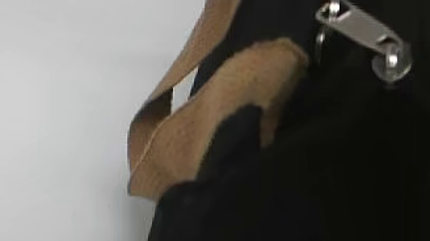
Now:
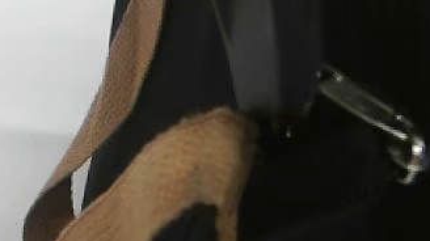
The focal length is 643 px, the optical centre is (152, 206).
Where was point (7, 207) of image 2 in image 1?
[120, 119]
